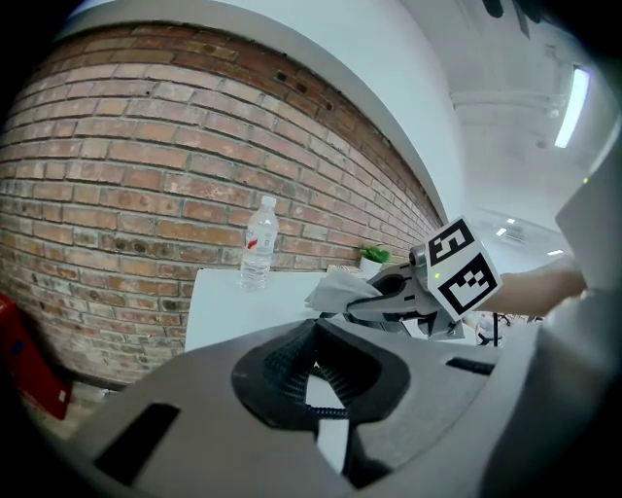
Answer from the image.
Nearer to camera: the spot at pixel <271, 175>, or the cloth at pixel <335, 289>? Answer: cloth at pixel <335, 289>
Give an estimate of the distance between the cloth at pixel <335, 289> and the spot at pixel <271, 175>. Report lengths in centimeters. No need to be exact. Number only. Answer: 37
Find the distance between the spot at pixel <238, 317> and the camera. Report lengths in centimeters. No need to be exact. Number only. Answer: 24
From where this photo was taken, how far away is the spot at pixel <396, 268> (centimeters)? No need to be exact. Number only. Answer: 21
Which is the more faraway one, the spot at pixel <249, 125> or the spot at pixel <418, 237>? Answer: spot at pixel <418, 237>
